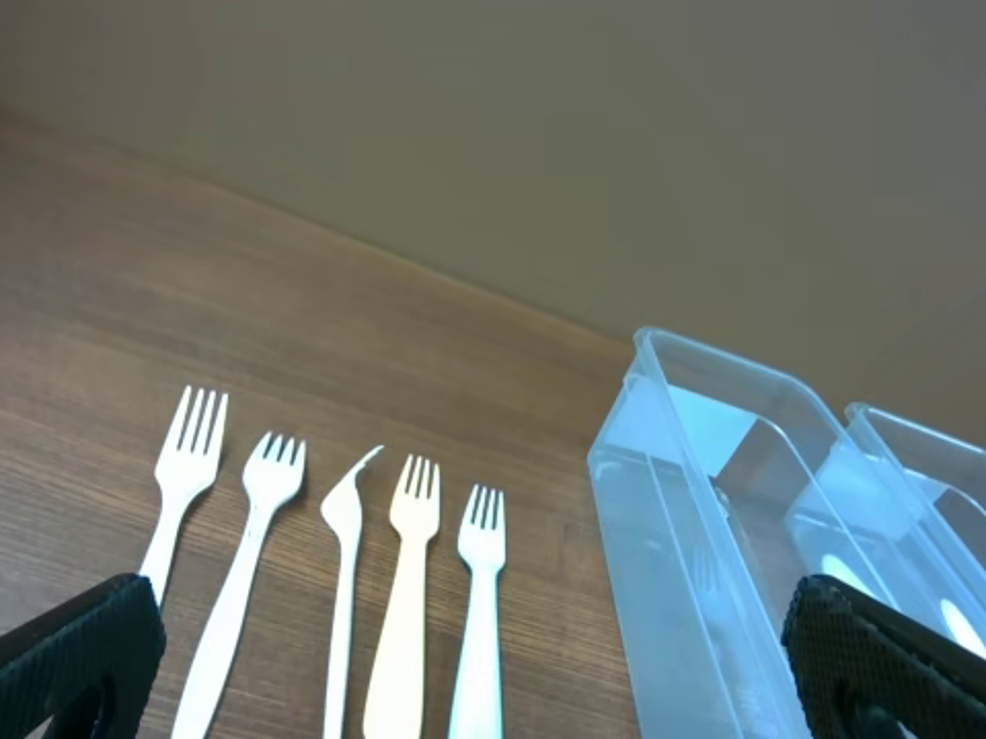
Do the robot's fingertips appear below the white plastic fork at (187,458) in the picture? yep
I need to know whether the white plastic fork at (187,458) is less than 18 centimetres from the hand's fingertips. nope
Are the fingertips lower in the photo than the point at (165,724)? nope
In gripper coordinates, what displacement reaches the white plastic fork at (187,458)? left by 14.2 centimetres, down by 10.8 centimetres, forward by 20.0 centimetres
